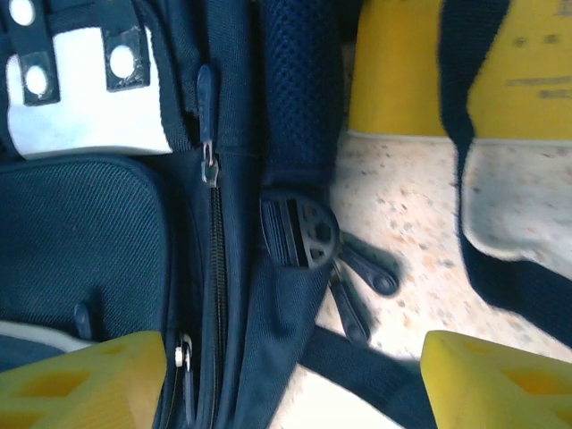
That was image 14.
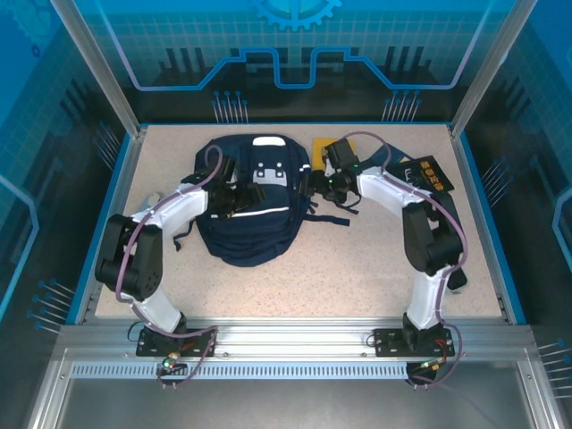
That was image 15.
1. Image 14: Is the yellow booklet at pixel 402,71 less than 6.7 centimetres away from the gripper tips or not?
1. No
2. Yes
1.
